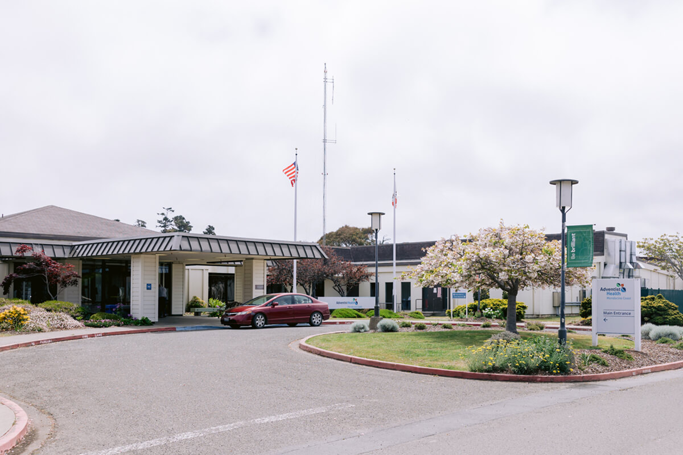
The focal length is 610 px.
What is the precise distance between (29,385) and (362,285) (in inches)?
1238

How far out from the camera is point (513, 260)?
1641 cm

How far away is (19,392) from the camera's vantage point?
1011 cm

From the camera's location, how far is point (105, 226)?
1212 inches

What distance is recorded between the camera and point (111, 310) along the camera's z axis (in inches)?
1055

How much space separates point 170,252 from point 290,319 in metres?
5.17

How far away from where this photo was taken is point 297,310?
23.1 m

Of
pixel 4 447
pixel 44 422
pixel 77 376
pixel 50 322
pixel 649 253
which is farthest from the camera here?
pixel 649 253

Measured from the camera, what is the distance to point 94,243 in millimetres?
24938

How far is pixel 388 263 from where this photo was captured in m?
41.2

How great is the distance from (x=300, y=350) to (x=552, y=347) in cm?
632

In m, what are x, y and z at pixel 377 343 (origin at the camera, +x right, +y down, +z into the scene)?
(0.98, 3.14, 16.41)

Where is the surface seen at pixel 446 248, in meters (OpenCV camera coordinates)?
(3.22, 0.64, 18.58)

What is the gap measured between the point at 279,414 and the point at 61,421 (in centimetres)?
293

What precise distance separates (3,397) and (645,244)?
37816 mm

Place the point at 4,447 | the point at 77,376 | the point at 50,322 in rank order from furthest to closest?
the point at 50,322 > the point at 77,376 > the point at 4,447

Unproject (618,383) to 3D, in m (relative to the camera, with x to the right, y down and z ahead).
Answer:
(5.37, 3.01, 11.73)

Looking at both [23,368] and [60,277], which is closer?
[23,368]

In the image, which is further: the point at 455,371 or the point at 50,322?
the point at 50,322

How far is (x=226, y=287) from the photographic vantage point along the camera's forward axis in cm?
3916

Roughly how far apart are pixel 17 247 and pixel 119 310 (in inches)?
180

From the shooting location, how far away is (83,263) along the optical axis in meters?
27.2

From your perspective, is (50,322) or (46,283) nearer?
(50,322)
